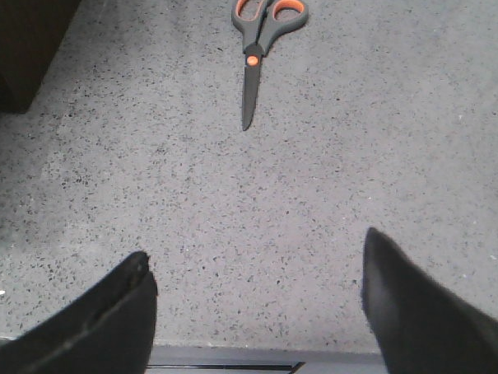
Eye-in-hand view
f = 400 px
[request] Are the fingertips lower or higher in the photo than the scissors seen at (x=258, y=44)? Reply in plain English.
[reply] The fingertips are lower in the photo.
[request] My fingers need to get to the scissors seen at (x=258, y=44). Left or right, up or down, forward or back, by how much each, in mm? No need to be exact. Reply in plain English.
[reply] To get to the scissors seen at (x=258, y=44): 0mm to the left, 43mm up and 318mm forward.
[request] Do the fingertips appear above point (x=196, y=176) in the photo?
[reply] No.
